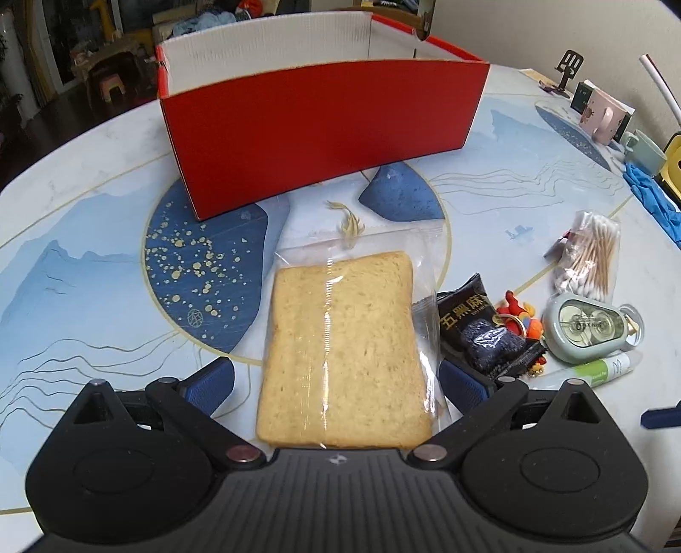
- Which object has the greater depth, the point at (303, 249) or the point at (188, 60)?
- The point at (188, 60).
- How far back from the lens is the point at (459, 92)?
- 230 mm.
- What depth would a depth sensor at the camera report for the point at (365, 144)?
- 240 mm.
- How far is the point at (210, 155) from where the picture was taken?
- 181 mm.
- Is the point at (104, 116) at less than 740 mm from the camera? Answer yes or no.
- No.
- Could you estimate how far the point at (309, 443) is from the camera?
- 117 mm.
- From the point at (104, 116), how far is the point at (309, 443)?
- 2853 mm.
